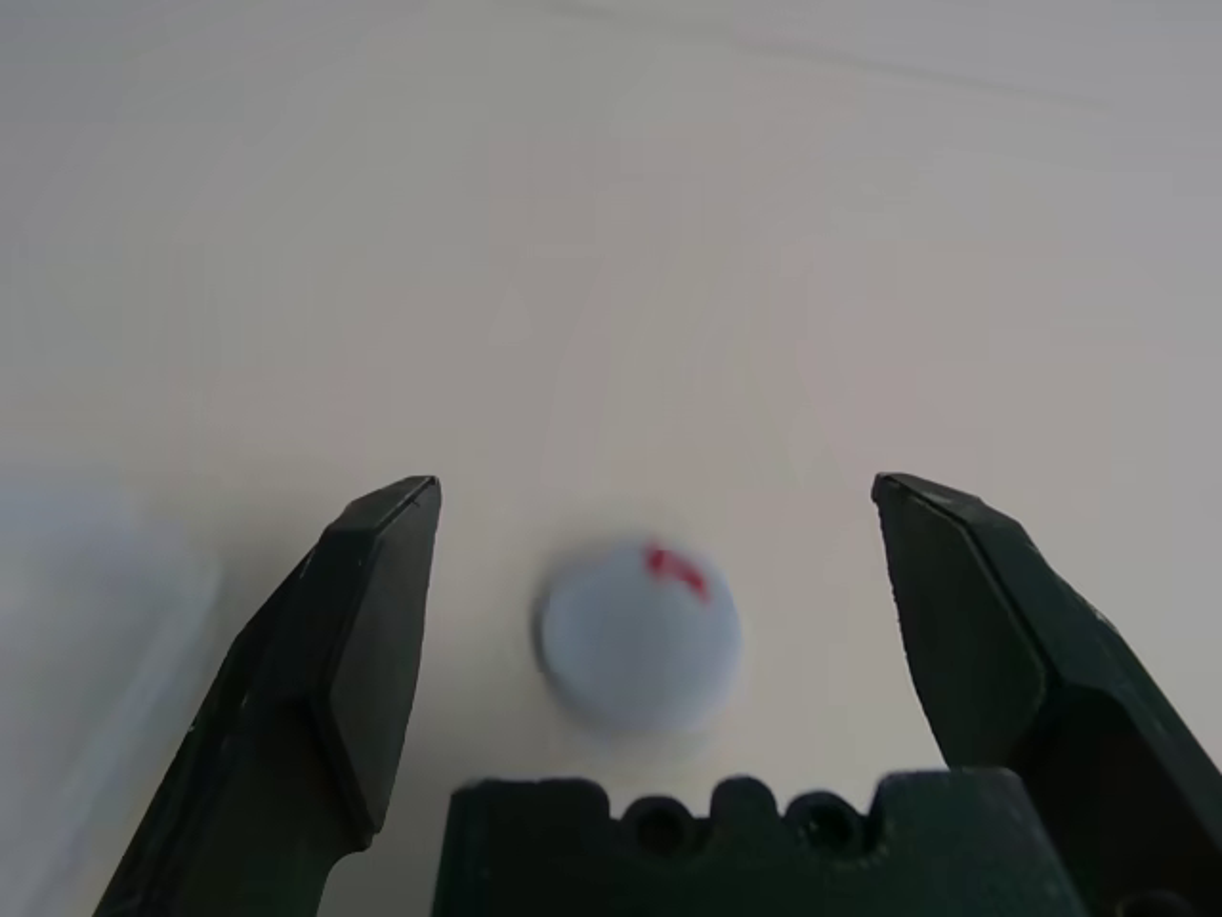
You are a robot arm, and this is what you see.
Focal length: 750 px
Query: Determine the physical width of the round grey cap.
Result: About 51mm.
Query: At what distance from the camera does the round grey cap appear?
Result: About 182mm from the camera.
